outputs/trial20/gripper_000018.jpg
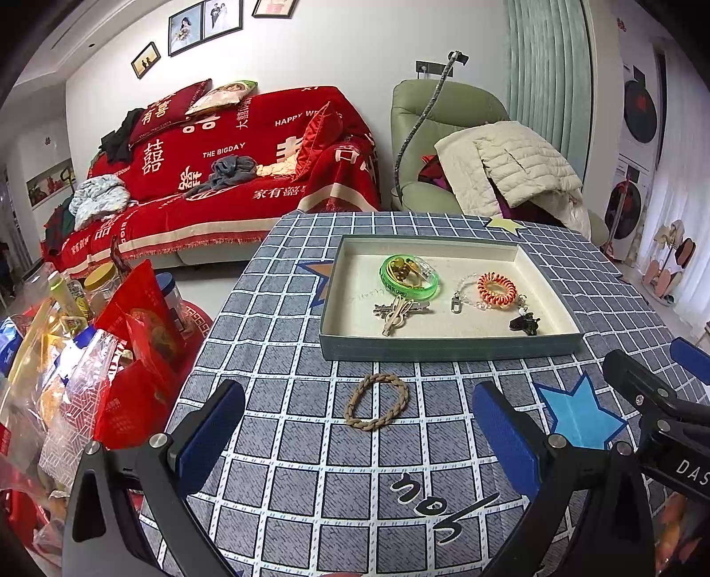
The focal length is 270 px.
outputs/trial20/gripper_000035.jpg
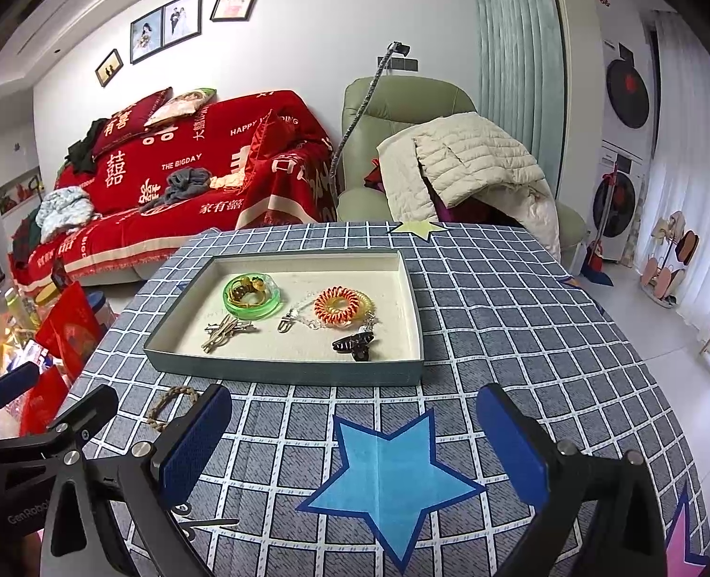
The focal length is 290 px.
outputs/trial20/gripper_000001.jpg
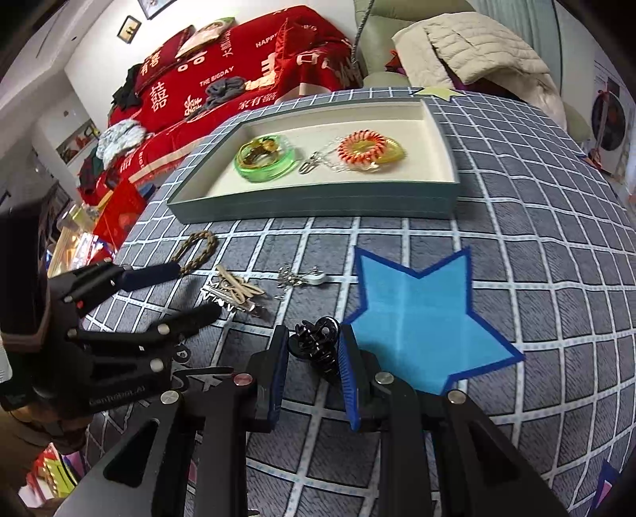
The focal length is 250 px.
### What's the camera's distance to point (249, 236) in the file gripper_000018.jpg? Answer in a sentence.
Its depth is about 110.0 cm.

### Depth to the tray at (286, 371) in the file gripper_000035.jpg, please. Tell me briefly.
About 24.6 cm.

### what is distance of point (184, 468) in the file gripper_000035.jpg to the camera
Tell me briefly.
About 6.3 cm.

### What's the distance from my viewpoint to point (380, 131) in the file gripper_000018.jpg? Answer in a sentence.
That's 152.6 cm.

